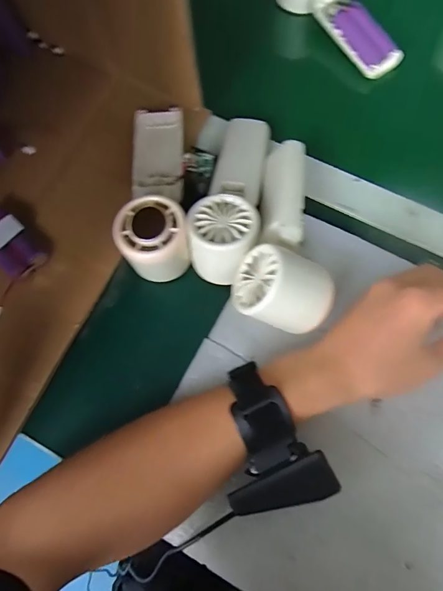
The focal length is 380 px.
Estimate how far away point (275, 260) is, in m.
0.26
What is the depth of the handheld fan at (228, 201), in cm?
33.6
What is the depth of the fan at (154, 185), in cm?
32.9
